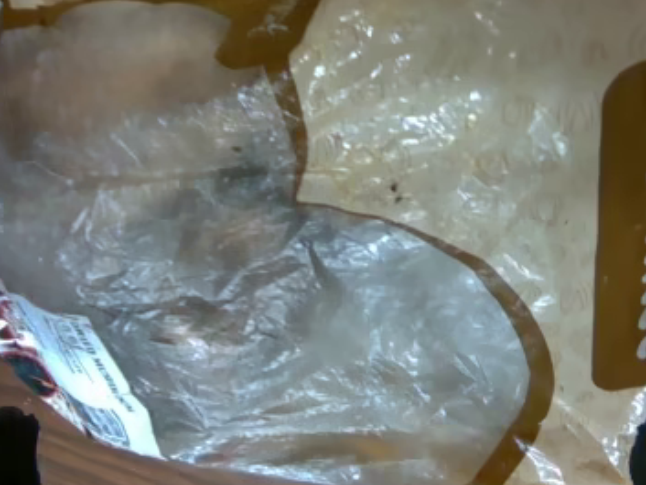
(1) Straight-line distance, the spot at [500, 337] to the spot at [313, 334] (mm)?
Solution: 39 millimeters.
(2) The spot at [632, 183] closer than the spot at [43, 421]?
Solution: Yes.
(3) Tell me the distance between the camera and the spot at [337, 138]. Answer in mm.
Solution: 116 millimeters.
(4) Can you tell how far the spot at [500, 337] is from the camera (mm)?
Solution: 121 millimeters.
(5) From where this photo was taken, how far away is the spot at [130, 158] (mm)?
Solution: 123 millimeters.
